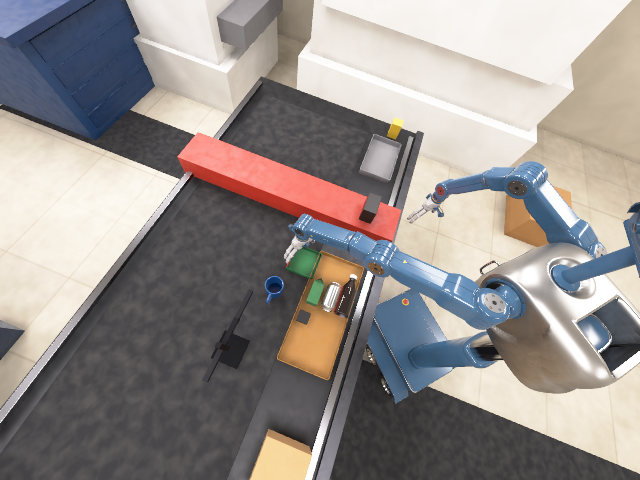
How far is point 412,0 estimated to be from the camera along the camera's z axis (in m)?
1.837

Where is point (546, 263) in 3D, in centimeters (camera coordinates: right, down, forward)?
(64.6, 6.7, 76.6)

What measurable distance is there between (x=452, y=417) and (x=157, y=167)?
9.876ft

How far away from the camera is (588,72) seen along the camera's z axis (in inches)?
105.27

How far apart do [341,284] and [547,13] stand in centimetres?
211.9

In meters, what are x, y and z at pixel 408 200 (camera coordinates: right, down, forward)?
(0.842, -0.376, 2.553)

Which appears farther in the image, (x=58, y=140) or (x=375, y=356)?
(x=58, y=140)

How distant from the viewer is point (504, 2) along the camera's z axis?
1.689 m

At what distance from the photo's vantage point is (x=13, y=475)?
838 millimetres

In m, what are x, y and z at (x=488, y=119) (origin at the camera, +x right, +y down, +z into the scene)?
(1.470, -1.051, 2.342)

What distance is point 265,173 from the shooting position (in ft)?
4.219

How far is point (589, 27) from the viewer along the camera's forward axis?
1650 millimetres

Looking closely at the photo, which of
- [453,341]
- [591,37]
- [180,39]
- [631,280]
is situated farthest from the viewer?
[631,280]

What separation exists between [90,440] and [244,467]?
1.703ft

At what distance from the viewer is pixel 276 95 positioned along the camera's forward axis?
5.605 ft

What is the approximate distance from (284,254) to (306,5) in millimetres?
3294

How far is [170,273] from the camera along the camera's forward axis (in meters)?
1.156

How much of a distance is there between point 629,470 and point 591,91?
333.4 cm

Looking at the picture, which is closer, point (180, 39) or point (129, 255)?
point (129, 255)

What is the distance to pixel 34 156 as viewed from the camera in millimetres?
2262

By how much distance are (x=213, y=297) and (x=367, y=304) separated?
664 millimetres

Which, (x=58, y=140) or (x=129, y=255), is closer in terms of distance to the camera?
(x=129, y=255)

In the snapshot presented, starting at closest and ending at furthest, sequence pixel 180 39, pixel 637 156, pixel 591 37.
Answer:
pixel 591 37, pixel 180 39, pixel 637 156
